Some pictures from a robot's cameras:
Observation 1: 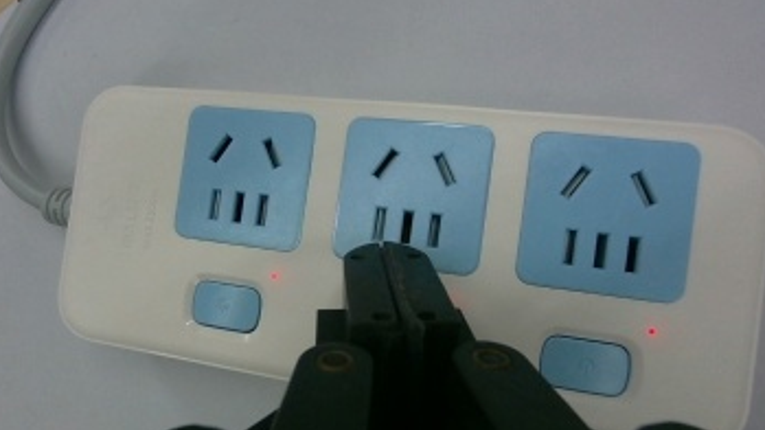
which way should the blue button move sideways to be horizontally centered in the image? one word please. Right.
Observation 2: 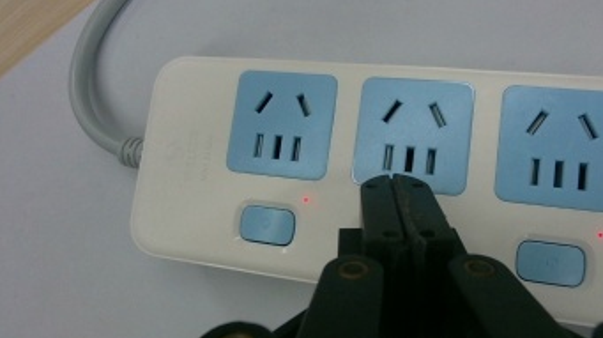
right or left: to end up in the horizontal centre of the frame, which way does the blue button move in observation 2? Left.
